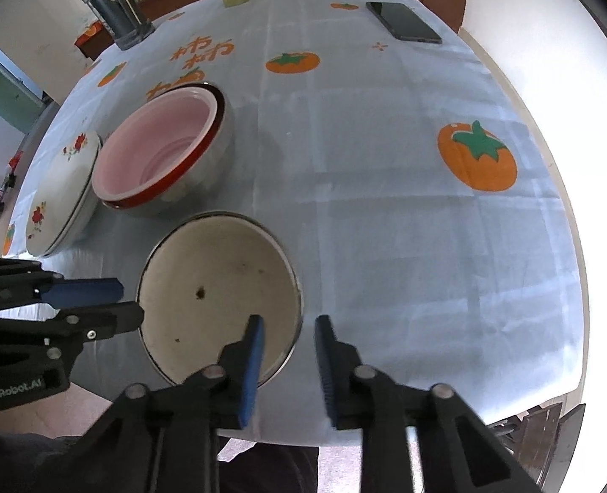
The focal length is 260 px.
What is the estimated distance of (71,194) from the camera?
0.771 feet

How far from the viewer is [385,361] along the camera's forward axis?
15.2cm

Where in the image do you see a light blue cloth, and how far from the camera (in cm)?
(379, 180), 19.2 cm

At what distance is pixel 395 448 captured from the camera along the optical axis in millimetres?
45

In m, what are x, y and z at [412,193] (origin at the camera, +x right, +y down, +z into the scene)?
(0.084, -0.041, 0.185)

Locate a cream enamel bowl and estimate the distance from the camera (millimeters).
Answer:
(219, 294), 179 millimeters

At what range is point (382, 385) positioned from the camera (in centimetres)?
7.1

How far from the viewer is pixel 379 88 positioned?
8.82 inches

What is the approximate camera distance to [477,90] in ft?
0.70

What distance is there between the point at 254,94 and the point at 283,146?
3.58 inches

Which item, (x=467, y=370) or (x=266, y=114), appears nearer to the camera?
(x=467, y=370)

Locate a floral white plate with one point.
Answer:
(64, 189)

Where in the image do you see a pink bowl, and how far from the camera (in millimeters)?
(159, 147), 202 millimeters

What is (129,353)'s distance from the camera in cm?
17.6

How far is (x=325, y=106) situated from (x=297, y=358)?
0.723 feet

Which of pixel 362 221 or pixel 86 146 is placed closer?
pixel 362 221

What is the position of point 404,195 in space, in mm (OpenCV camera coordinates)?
(77, -39, 185)

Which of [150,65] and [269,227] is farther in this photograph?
[150,65]

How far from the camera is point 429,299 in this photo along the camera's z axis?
0.525 ft

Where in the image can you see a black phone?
(404, 21)

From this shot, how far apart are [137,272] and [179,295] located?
69mm

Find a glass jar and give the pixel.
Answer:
(114, 11)

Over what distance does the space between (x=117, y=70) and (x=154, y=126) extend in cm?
45.2
